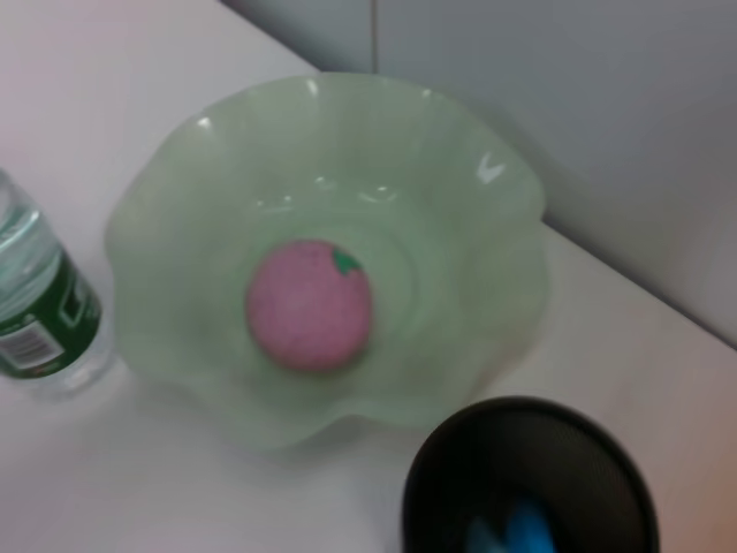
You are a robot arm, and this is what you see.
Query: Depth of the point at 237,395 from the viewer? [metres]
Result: 0.320 metres
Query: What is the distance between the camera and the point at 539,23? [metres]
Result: 0.341 metres
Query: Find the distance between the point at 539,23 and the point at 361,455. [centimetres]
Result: 22.8 centimetres
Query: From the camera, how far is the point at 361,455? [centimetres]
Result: 34.5 centimetres
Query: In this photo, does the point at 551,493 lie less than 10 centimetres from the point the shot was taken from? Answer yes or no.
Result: No
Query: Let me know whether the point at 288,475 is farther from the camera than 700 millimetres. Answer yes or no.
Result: No
